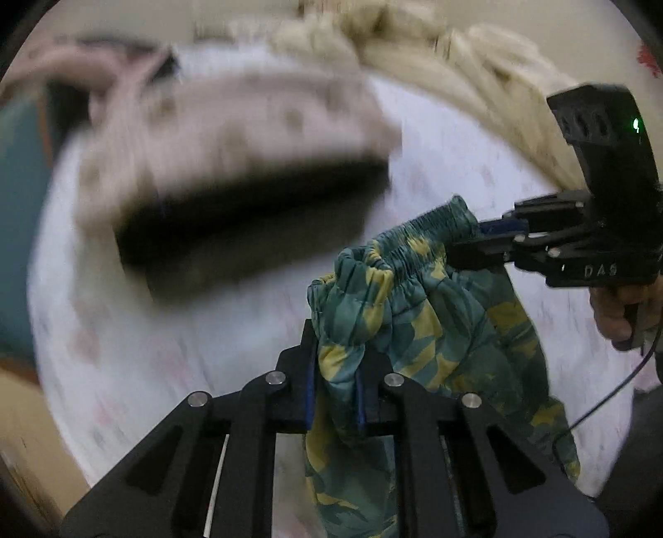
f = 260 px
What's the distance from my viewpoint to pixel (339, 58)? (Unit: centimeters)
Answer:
That's 54.0 centimeters.
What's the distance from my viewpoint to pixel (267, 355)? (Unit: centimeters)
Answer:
That's 19.3 centimeters.
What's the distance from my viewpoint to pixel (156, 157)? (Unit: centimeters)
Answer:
That's 14.7 centimeters.
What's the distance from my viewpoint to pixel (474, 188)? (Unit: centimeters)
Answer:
That's 36.0 centimeters.
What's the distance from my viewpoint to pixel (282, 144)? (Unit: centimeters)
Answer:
That's 18.9 centimeters.
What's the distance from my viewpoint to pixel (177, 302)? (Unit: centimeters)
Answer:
That's 19.6 centimeters.
